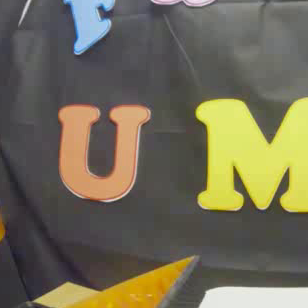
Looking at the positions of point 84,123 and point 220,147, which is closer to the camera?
point 220,147

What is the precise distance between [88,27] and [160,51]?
1.052ft

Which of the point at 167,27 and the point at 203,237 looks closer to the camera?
the point at 203,237

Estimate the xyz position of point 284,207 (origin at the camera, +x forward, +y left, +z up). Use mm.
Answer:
(663, -283, -142)

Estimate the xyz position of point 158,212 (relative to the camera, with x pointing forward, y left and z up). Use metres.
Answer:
(0.811, -0.005, -0.167)

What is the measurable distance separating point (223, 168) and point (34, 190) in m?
0.64

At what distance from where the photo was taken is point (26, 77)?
3.261ft

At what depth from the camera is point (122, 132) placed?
871 mm

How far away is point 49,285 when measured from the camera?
1001 millimetres

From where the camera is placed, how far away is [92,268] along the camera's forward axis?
3.007 feet

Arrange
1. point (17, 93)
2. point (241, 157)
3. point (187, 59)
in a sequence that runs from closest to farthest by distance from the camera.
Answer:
point (241, 157)
point (187, 59)
point (17, 93)

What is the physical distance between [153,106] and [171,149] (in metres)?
0.14

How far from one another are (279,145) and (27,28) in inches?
37.75

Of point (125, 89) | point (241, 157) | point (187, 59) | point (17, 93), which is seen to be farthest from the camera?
point (17, 93)

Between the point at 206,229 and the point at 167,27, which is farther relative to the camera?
the point at 167,27

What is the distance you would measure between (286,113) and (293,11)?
0.31 m

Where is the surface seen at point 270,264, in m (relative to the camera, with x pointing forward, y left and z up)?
(0.677, -0.250, -0.302)

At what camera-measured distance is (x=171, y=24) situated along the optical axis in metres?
0.82

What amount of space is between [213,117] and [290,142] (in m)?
0.20

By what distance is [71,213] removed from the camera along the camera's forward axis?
945 millimetres

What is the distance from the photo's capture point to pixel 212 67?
0.76 meters

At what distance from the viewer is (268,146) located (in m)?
0.68

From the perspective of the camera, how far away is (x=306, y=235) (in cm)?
63.9
